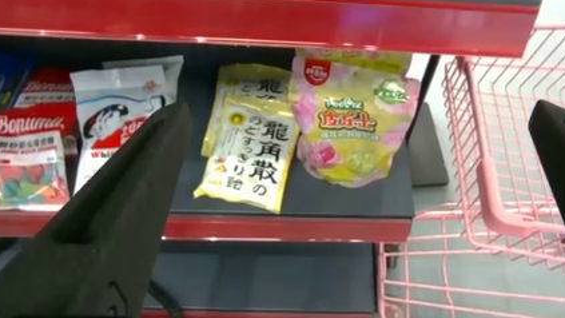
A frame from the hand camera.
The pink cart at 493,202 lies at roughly 0.445 meters from the camera.
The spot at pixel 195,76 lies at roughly 0.799 meters from the camera.
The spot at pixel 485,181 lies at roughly 0.459 meters from the camera.
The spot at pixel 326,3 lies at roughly 0.306 meters from the camera.
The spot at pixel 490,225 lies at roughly 0.445 meters from the camera.
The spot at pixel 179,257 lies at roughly 1.051 meters from the camera.
